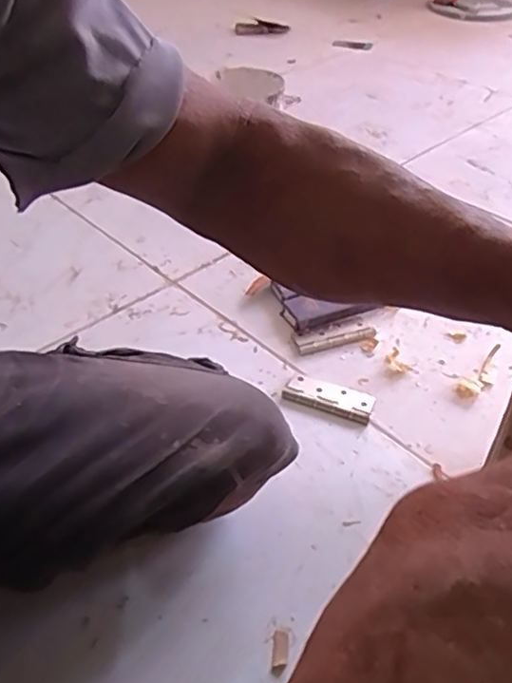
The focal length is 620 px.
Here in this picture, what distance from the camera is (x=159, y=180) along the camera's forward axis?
13.06 inches

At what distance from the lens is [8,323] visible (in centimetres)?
83.4

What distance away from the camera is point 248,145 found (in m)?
0.325

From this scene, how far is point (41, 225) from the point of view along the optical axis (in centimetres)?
101.4

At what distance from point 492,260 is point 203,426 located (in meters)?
0.289

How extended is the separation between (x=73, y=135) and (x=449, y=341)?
0.625 meters

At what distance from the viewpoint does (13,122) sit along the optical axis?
278 mm

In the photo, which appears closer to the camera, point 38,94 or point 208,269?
point 38,94

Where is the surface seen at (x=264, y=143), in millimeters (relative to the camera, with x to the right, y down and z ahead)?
(5, -105, 326)

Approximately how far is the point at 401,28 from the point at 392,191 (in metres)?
1.953

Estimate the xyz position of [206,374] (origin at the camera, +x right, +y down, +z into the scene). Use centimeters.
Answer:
(-4.4, 2.9, 55.2)

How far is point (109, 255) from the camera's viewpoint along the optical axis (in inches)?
37.84

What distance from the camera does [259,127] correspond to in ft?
1.078

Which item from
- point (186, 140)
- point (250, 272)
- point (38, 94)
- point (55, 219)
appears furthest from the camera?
point (55, 219)

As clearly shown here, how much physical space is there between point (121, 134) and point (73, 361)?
272 millimetres

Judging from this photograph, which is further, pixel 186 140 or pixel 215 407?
pixel 215 407

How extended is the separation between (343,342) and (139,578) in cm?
38.2

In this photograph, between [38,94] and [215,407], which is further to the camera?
[215,407]

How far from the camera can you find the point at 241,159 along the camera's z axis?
1.057 ft

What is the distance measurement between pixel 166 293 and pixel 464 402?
42.8 centimetres

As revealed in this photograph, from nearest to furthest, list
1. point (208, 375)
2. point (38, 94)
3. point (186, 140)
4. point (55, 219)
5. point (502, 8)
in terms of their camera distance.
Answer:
point (38, 94), point (186, 140), point (208, 375), point (55, 219), point (502, 8)

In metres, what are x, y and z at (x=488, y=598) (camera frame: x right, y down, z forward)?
(0.032, 0.036, 0.086)

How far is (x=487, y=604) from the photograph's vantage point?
86mm
